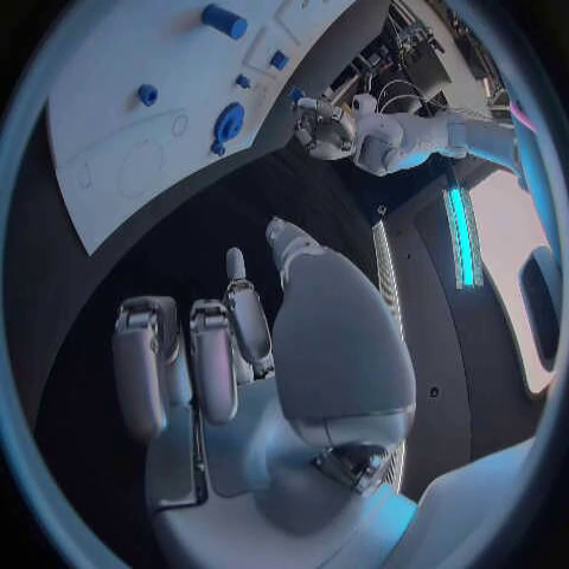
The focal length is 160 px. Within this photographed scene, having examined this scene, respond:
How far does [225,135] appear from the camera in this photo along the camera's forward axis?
0.21 m

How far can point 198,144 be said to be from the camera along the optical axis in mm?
189

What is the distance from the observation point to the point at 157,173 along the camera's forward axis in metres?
0.15

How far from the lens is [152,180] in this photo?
0.15 m

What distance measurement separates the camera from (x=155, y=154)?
131 millimetres

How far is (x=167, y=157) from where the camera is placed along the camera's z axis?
15.2 centimetres

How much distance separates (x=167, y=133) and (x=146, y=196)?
0.249ft

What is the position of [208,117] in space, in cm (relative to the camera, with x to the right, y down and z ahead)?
(-10.0, -18.6, 16.4)

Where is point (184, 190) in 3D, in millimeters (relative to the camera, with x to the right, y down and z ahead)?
(-186, -147, 261)

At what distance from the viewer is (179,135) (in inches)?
5.69

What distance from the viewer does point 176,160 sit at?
171 mm

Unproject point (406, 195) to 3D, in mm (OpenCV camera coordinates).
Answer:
(2227, -1259, 2130)

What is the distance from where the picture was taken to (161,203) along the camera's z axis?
0.714 ft
